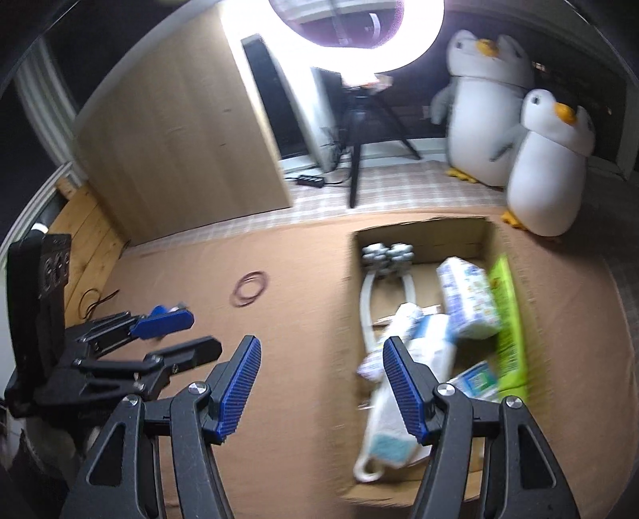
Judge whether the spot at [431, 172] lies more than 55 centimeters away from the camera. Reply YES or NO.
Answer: NO
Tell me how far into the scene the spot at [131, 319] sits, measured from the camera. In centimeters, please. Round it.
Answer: ~18 centimeters
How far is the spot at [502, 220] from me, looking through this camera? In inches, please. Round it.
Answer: ~11 inches
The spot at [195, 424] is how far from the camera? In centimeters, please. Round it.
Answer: ~6 centimeters
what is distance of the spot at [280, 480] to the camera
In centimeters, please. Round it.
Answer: ~19 centimeters
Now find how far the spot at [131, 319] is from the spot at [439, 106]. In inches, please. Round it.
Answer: ~21 inches
